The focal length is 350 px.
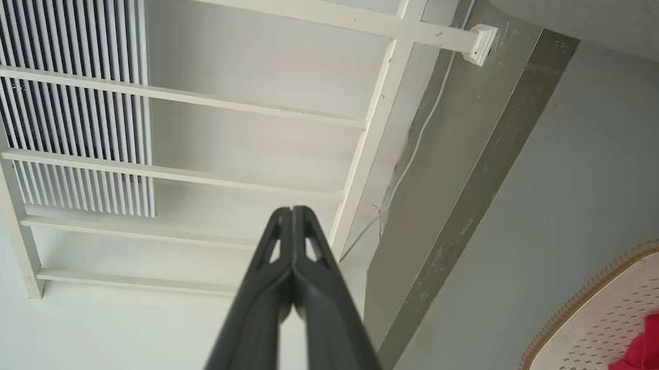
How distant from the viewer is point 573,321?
1.353 ft

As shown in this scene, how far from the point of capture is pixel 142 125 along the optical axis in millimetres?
794

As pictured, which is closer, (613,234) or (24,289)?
(613,234)

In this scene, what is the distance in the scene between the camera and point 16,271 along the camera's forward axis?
91.6 cm

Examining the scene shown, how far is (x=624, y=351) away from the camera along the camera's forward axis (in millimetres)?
432

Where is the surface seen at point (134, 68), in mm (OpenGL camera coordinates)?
(-430, 259, -719)

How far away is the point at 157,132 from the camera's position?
965mm

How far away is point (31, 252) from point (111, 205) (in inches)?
9.89

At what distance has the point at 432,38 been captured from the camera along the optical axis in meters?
0.697

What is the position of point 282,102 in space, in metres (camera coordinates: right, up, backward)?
(-0.132, 0.231, -0.977)

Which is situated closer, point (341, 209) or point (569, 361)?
point (569, 361)

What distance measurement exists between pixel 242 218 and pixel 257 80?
17.67 inches

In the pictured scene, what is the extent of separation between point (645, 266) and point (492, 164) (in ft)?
1.194

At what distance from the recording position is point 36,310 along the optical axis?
0.895 m

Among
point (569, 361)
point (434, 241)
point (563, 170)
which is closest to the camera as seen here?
point (569, 361)

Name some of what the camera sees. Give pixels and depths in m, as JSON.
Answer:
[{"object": "basket", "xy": [580, 332], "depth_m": 0.420}]

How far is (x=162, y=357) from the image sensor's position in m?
0.939

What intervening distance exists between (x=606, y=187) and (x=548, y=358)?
25.8cm
